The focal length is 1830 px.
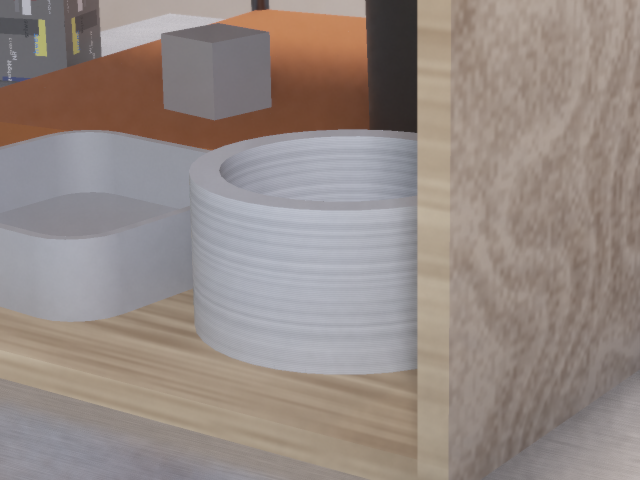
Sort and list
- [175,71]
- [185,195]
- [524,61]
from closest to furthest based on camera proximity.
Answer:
[524,61], [185,195], [175,71]

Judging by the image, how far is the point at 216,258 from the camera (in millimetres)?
524

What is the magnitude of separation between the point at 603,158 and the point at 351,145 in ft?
0.36

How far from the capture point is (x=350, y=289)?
1.661ft

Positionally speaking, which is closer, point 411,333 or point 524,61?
point 524,61

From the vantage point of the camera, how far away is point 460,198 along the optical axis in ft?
1.43

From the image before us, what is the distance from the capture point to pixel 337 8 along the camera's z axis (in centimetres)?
418.8

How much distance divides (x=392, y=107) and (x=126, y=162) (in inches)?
4.66

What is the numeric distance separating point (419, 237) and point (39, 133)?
0.38 metres

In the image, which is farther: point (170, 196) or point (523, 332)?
point (170, 196)

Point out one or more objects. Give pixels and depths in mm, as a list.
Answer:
- block [216,70]: 788 mm

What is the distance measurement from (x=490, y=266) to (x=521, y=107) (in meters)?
0.04

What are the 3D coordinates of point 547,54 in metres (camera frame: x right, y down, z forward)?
(0.057, -0.047, 0.460)

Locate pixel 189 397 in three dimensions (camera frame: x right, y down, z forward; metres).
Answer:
(-0.036, 0.043, 0.499)

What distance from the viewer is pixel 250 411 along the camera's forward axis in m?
0.49

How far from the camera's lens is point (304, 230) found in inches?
19.80

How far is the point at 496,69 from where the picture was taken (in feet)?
1.44

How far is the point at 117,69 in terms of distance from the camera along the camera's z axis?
90.1cm
